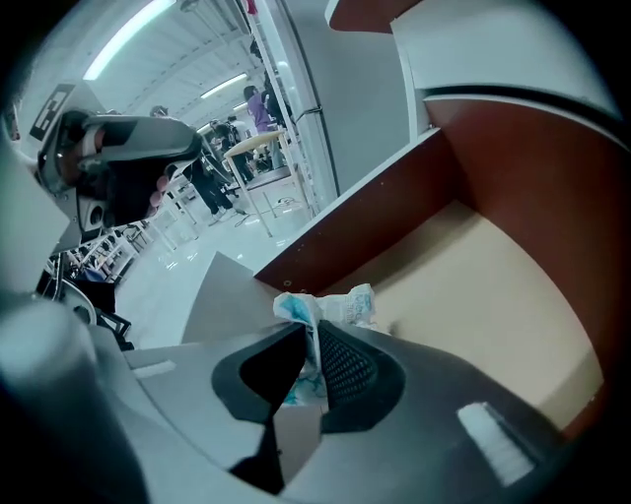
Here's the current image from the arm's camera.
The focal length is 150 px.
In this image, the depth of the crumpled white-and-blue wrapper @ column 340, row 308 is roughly 0.117 m.
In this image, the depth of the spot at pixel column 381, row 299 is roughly 0.162 m.
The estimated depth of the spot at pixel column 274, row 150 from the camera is 2.288 m.
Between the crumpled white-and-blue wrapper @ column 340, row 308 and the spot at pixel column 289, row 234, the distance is 1.107 m.
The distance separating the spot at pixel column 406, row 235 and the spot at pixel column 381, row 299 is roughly 0.092 m.
